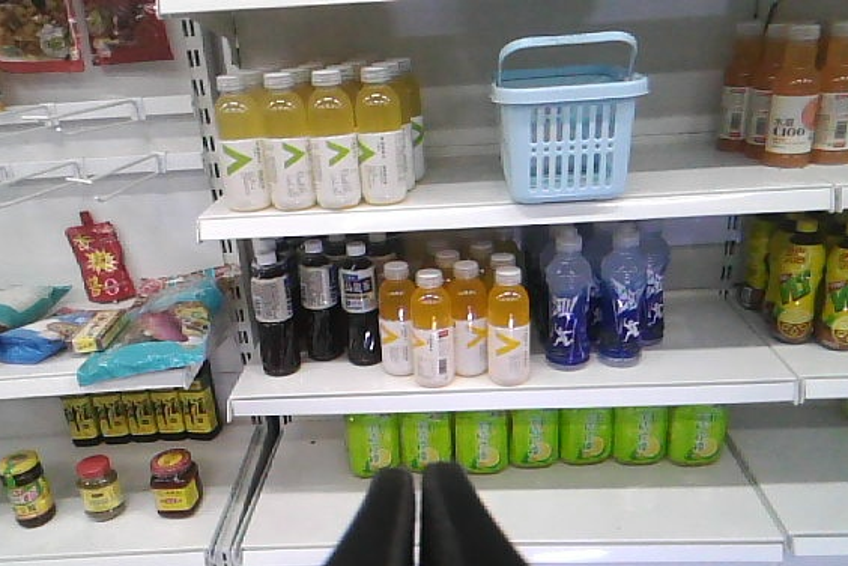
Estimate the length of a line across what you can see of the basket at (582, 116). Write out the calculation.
Real size ≈ 17.5 cm
Opposite edges: (500, 123), (635, 113)
Size in the image = sqrt((635 - 500)^2 + (123 - 113)^2) = 135 px
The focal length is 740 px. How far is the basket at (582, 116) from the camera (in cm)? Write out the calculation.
Depth = focal length * real size / size in the image = 740 * 17.5 / 135 = 95.9 cm
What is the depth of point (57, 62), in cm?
123.6
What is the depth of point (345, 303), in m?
1.141
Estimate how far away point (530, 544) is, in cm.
114.9
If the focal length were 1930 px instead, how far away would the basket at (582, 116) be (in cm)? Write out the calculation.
Depth = focal length * real size / size in the image = 1930 * 17.5 / 135 = 250.2 cm
